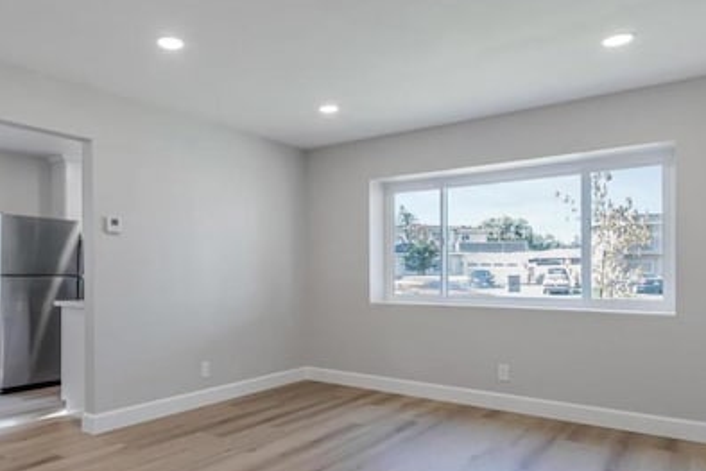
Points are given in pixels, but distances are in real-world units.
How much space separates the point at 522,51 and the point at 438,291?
243cm

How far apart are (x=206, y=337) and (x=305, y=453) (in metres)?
1.69

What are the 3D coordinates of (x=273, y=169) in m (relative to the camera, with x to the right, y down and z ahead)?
(-0.81, -0.65, 5.46)

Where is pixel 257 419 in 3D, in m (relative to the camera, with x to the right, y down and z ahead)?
(-0.76, 1.46, 4.11)

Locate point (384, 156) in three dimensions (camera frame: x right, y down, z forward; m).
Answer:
(0.29, -0.75, 5.35)

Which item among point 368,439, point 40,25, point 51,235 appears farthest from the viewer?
point 51,235

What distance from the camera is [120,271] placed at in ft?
12.9

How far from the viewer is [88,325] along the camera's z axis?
375 centimetres

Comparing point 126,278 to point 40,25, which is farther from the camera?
point 126,278

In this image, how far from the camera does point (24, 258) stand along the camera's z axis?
528 centimetres

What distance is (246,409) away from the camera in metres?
4.43

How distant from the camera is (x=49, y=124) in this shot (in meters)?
3.55

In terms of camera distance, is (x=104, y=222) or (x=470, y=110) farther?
(x=470, y=110)

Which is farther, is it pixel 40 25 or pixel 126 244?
pixel 126 244

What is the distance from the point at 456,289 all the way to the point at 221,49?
3.00m

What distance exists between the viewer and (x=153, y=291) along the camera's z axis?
4.18m

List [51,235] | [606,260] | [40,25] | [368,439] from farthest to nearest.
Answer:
[51,235], [606,260], [368,439], [40,25]

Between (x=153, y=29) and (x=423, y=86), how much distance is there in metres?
1.89

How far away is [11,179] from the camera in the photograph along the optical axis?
5.89m

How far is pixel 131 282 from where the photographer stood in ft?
13.2

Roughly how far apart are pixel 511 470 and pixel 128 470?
88.9 inches

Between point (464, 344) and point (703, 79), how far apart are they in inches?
101

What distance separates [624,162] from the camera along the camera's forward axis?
435 cm
